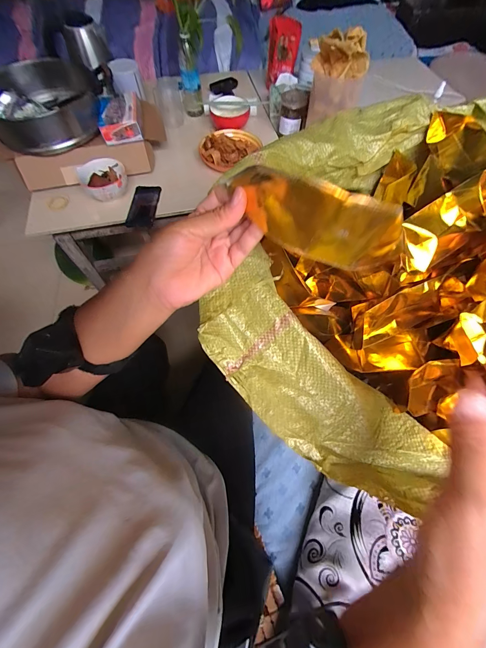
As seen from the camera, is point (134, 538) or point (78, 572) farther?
point (134, 538)

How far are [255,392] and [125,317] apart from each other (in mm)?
150

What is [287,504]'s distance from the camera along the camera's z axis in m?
0.55

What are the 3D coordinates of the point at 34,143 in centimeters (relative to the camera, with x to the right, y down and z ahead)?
(-56.7, -49.1, 77.0)

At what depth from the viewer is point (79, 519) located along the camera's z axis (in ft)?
0.62

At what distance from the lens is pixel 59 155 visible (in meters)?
0.80

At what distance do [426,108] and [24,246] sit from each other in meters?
1.79

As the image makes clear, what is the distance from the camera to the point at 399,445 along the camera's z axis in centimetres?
27.7

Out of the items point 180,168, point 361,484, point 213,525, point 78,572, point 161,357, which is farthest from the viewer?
point 180,168

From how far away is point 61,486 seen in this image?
203mm

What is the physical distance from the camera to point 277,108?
3.480 ft

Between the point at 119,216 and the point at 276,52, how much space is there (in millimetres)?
906

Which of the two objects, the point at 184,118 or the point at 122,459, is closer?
the point at 122,459

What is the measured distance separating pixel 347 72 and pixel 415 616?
1061mm

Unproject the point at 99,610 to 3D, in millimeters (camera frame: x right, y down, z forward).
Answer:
(-80, 160, 158)

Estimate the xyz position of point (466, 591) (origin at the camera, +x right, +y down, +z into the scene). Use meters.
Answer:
(0.118, 0.141, 0.149)

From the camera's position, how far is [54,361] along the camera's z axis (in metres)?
0.26

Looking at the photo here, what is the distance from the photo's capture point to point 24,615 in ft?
0.44

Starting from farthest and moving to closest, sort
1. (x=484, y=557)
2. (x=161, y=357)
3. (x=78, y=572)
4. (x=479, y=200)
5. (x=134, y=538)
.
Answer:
1. (x=161, y=357)
2. (x=479, y=200)
3. (x=134, y=538)
4. (x=78, y=572)
5. (x=484, y=557)

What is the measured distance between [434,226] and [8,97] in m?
1.06

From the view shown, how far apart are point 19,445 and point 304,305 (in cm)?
34.4

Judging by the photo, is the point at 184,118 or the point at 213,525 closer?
the point at 213,525

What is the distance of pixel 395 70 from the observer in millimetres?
1292
